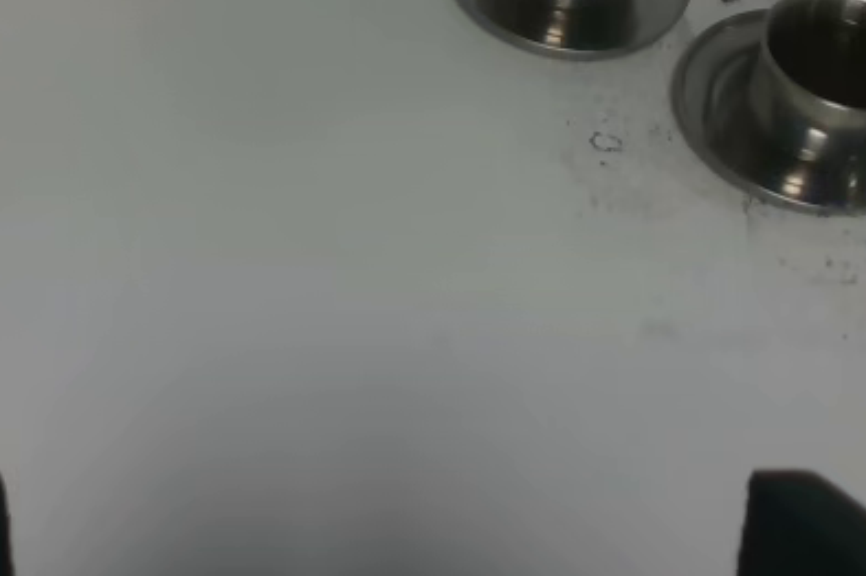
How distant is the cup at (x=840, y=56) from the gripper fingertips? I need it in cm.
38.7
